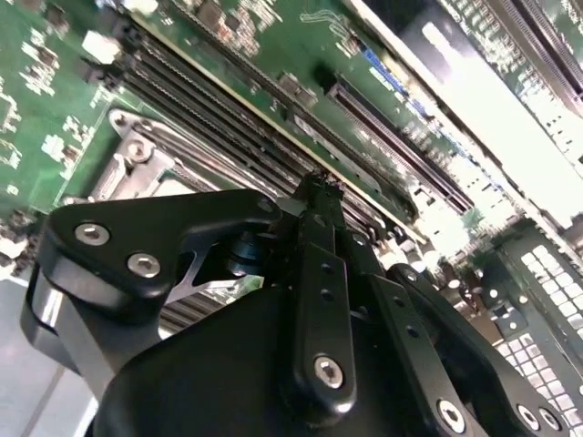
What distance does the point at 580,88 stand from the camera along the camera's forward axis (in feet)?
0.452

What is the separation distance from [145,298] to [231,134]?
0.098m

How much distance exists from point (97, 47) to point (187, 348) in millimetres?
107

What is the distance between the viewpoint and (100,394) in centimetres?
6.5

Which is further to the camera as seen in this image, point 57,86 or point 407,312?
point 57,86

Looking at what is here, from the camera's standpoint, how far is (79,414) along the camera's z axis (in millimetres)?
178

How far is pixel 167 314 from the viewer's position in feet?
0.741

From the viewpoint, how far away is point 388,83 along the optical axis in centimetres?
14.4

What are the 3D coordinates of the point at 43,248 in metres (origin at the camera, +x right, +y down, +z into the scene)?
(-0.048, 0.006, 0.070)

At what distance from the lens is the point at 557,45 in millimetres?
131

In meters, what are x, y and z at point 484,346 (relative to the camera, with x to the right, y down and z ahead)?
(0.051, 0.034, 0.095)

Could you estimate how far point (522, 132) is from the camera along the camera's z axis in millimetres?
83

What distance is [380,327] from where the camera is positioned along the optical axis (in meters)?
0.085

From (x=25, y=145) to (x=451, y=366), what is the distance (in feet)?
0.613

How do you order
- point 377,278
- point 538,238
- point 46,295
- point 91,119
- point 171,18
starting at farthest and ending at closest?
point 538,238 → point 91,119 → point 171,18 → point 377,278 → point 46,295

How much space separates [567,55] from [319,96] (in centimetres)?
9.3

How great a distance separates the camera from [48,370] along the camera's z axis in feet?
0.597

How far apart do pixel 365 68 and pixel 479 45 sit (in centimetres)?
4.3

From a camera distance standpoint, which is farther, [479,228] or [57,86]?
[479,228]

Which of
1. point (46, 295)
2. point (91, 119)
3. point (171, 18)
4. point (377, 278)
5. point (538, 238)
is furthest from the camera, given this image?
point (538, 238)

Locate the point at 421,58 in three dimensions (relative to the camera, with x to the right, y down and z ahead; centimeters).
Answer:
(2.6, -3.2, 7.2)

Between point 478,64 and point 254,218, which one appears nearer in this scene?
point 478,64

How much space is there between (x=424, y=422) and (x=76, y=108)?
0.538 feet
